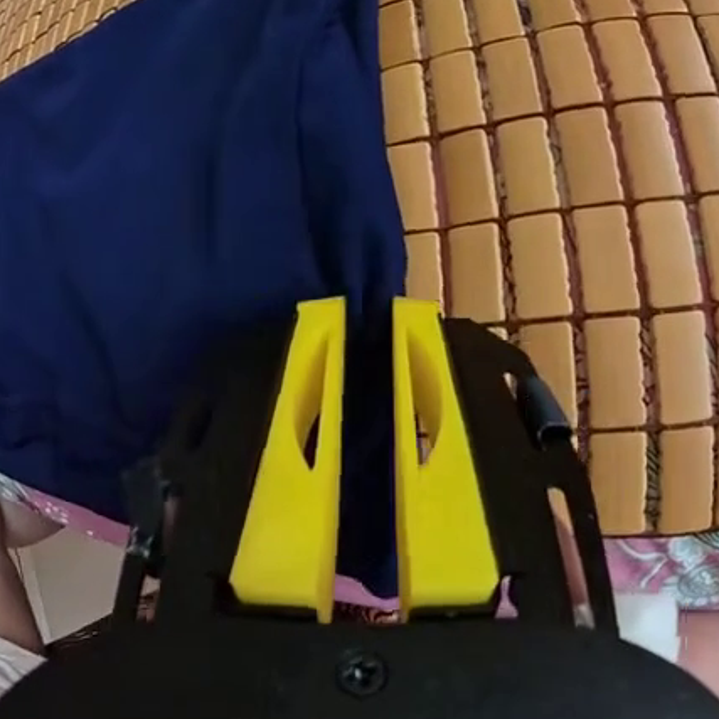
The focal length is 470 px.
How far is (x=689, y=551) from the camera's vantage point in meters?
0.134

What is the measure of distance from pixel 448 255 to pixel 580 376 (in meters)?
0.061

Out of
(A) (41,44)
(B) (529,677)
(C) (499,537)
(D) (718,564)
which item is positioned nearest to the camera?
(B) (529,677)

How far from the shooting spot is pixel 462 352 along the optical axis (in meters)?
0.099

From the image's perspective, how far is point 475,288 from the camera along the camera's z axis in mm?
157

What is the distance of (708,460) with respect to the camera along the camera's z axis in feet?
0.411

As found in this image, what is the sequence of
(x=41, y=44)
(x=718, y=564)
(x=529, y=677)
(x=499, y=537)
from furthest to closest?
(x=41, y=44) → (x=718, y=564) → (x=499, y=537) → (x=529, y=677)

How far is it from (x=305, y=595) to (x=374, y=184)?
13.4cm

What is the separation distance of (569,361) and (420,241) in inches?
2.62

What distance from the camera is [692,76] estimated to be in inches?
4.78

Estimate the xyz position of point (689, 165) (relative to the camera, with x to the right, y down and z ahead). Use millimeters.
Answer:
(110, -61, 126)

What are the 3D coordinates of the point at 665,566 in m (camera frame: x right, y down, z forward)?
(0.107, 0.075, 0.140)

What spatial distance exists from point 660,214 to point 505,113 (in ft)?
0.212

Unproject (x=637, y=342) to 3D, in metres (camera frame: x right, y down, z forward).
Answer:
(0.087, -0.003, 0.134)

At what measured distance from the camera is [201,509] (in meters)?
0.071

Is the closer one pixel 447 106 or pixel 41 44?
pixel 447 106

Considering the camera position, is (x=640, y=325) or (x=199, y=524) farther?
(x=640, y=325)

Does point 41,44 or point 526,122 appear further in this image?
point 41,44

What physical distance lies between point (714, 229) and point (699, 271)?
1.5cm

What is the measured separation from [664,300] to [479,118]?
0.296 ft

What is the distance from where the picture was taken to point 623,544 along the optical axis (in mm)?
142

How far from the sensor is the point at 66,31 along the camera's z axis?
11.04 inches

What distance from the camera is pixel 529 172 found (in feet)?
0.484
